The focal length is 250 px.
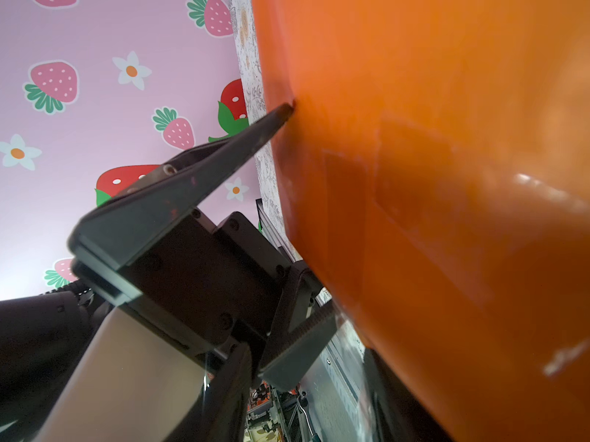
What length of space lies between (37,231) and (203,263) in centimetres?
66.0

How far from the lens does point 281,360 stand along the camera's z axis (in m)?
0.110

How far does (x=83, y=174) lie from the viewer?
54.9cm

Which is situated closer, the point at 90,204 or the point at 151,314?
the point at 151,314

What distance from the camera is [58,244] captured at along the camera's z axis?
58.3 centimetres

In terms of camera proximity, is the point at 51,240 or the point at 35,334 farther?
the point at 51,240

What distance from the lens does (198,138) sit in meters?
0.600

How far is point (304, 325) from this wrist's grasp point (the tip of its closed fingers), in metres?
0.015

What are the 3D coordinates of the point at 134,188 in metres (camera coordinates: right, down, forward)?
(-0.065, -0.012, 0.105)

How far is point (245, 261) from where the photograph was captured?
14.9 cm

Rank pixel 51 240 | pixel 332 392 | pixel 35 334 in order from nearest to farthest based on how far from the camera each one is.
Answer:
pixel 35 334 → pixel 332 392 → pixel 51 240

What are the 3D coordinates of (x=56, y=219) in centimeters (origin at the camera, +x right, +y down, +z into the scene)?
(-51.2, -0.3, 56.4)

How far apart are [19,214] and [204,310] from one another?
2.202ft

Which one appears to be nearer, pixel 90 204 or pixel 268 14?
pixel 268 14

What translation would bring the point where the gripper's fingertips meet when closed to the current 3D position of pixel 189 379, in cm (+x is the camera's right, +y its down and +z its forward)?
(-5.2, 1.9, 2.2)

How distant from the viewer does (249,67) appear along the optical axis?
1.438 ft

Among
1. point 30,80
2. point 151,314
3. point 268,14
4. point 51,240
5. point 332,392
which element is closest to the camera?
point 268,14

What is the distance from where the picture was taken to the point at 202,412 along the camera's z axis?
0.065 m

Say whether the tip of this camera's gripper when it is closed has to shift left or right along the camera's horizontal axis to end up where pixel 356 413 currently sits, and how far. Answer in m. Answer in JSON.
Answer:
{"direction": "right", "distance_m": 0.078}

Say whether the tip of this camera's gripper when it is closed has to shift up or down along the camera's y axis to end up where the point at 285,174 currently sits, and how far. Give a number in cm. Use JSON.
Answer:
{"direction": "up", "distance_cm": 6.7}

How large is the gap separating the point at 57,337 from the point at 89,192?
21.59 inches

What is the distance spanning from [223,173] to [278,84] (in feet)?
0.119

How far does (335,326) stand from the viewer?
0.342 ft

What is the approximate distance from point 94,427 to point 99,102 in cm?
61.3

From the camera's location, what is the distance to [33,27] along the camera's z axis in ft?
1.460

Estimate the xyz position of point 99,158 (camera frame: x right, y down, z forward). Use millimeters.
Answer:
(-414, -126, 548)

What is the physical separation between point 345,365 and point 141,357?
0.289 m
